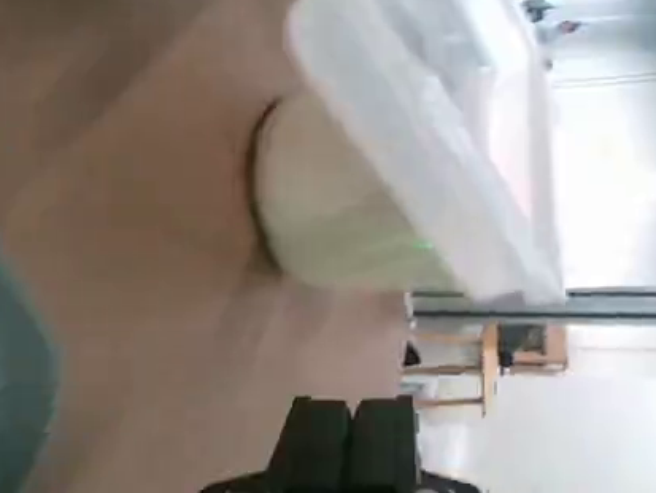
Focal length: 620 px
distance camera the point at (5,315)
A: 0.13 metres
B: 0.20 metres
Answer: B
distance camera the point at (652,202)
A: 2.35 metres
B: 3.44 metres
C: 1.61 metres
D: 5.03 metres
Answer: D
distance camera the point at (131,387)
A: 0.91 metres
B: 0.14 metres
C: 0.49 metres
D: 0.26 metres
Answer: D
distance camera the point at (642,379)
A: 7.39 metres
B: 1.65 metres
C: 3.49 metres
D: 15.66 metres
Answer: C
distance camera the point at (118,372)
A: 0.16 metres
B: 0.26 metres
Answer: B
